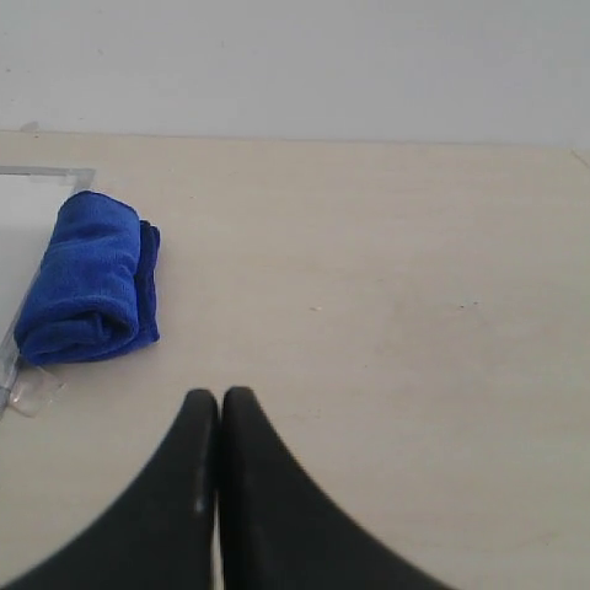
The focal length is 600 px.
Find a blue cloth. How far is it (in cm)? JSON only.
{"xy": [89, 310], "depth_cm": 37.2}
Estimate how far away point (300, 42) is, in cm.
60.4
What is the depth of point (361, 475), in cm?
31.9
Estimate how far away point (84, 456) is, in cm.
32.5
